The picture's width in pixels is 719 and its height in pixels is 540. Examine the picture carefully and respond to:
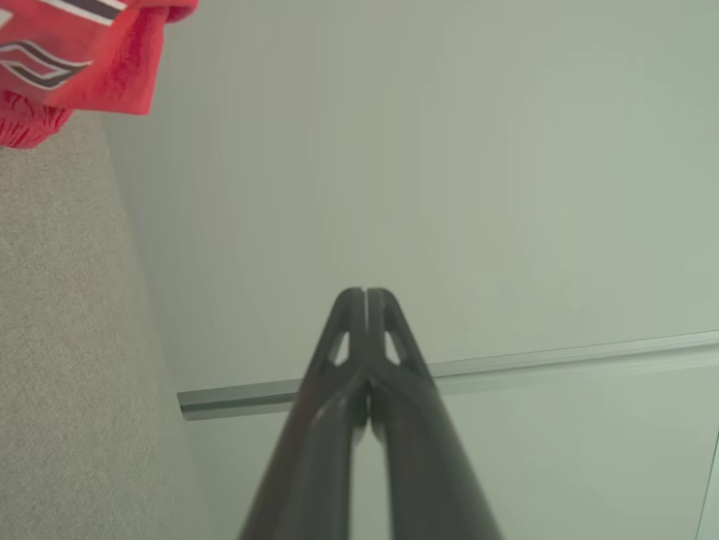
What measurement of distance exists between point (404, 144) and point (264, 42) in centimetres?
19.4

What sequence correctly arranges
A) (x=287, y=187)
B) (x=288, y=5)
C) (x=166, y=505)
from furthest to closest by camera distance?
(x=287, y=187) → (x=288, y=5) → (x=166, y=505)

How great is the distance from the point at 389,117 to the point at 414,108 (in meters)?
0.03

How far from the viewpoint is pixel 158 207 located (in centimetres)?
60.5

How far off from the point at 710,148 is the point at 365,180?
436 millimetres

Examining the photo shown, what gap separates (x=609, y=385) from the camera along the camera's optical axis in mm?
733

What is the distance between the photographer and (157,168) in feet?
1.91

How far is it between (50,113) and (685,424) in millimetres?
921

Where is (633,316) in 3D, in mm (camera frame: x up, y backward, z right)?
(-67, -673, 387)

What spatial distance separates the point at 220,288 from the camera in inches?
25.63

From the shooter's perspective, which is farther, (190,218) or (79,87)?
(190,218)

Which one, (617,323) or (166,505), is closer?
(166,505)

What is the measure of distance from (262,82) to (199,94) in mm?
76

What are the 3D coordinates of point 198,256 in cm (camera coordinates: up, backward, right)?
(1.7, -63.1, -21.1)

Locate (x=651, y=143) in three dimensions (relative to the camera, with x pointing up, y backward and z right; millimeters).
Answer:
(154, -565, 358)

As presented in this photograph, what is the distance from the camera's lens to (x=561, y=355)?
70.9 cm

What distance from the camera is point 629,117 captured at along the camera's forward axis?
551 mm

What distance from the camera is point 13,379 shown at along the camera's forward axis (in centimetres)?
22.8

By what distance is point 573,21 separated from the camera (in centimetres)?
50.6

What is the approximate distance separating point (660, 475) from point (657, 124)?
23.47 inches

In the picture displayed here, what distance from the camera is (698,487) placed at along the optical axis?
820mm

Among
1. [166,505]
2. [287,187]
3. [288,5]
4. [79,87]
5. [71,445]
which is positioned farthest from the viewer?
[287,187]

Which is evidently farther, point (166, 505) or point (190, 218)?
point (190, 218)
